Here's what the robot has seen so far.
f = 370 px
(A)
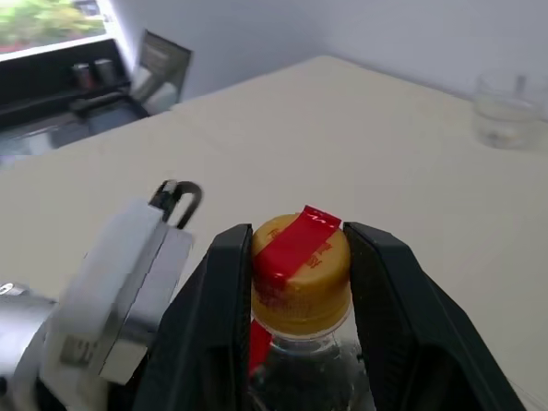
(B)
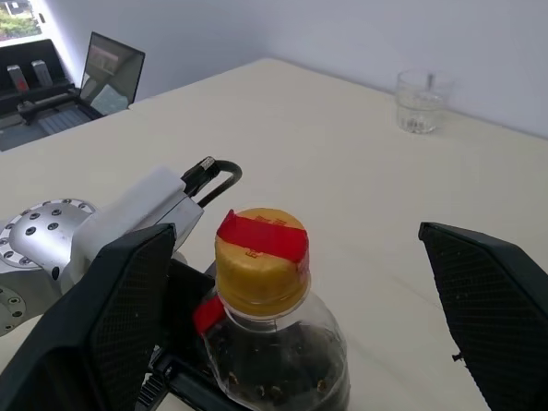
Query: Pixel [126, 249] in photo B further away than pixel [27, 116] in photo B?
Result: no
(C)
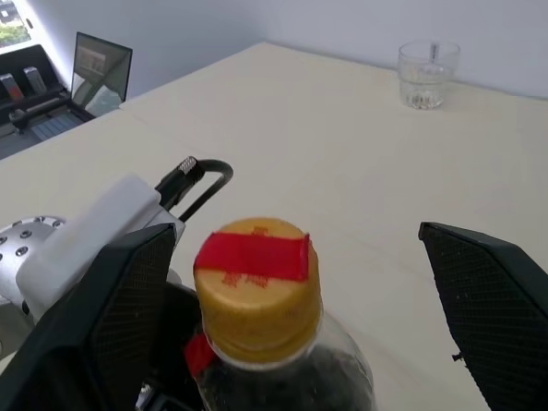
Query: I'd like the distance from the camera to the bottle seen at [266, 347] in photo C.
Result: 8.5 centimeters
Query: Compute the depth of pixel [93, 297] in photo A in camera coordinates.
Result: 9.1 centimeters
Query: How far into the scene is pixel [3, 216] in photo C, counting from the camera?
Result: 47.1 centimeters
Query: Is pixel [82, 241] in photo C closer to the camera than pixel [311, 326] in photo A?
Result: no
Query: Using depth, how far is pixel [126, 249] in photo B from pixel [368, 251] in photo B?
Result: 36.8 centimeters
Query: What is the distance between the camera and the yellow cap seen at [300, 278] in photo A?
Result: 8.5 centimeters
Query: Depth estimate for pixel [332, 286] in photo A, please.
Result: 8.7 centimeters
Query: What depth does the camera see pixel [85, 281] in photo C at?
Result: 6.7 centimeters
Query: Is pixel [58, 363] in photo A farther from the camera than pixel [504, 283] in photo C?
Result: yes
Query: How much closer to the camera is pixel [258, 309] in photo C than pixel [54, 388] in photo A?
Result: 2.5 centimeters
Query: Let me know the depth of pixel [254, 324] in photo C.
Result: 8.1 centimeters
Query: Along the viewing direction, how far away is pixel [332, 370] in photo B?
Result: 13.6 centimeters
